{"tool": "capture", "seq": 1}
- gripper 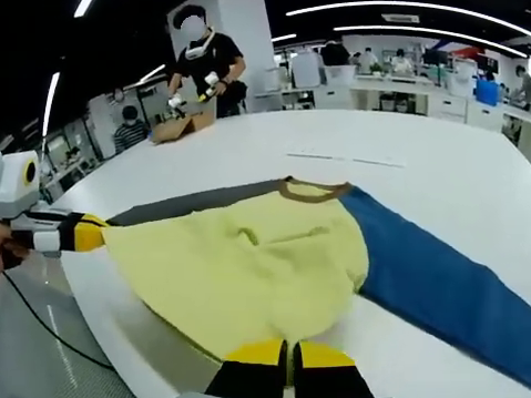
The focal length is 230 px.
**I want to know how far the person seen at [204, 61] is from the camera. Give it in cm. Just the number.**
135.6

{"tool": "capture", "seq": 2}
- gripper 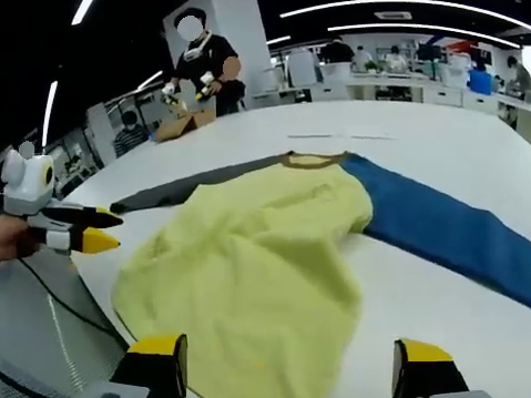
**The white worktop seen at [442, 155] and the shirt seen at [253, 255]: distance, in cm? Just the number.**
40.4

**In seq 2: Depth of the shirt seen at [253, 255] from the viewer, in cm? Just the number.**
23.5

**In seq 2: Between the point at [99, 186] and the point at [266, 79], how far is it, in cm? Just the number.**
249.7

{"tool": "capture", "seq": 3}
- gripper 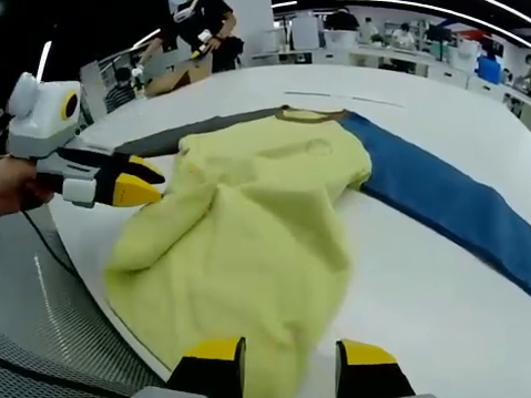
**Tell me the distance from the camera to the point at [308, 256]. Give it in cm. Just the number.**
15.7

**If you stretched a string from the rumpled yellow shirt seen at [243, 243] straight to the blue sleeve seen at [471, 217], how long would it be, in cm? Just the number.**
21.6

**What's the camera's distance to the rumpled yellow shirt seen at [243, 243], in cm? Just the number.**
18.1

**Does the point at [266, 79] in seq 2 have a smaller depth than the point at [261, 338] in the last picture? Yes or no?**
No.

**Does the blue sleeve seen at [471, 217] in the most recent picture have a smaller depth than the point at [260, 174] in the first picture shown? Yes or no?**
Yes.

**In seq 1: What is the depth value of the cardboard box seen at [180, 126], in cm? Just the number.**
122.5

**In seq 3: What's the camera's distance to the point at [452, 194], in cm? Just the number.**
19.1

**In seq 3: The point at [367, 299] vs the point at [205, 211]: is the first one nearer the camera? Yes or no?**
Yes.

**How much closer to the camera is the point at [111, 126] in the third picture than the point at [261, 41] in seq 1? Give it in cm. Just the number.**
207.2

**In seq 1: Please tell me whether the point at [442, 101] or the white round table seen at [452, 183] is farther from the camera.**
point at [442, 101]

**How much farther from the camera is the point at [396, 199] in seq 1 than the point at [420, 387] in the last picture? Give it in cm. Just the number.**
27.6

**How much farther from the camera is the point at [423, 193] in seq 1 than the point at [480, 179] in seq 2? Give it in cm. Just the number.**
8.0

